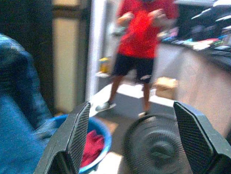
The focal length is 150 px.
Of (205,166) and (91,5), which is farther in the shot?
(91,5)

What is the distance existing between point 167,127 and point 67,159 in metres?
0.541

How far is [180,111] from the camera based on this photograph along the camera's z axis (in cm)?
10.1

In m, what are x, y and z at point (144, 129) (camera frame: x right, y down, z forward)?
(0.118, 0.170, 0.592)

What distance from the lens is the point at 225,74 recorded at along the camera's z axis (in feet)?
2.643

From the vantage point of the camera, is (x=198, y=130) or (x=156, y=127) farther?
(x=156, y=127)

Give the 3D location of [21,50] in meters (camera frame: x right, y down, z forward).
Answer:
(-0.095, -0.037, 0.148)

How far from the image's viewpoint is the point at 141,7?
1.229 m

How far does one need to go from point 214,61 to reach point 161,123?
0.680 metres

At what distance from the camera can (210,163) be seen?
0.229 ft

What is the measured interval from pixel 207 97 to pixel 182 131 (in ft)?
3.311

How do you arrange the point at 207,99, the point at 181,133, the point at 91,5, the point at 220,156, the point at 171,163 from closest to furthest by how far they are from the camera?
the point at 220,156
the point at 181,133
the point at 171,163
the point at 207,99
the point at 91,5

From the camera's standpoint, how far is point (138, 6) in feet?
4.052

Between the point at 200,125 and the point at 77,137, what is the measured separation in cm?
6.7

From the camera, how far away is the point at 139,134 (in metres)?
0.605

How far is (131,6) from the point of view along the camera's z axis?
125.7cm

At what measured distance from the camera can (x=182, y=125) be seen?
98 millimetres

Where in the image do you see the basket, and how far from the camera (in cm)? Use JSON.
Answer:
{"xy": [98, 144], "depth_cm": 55.2}
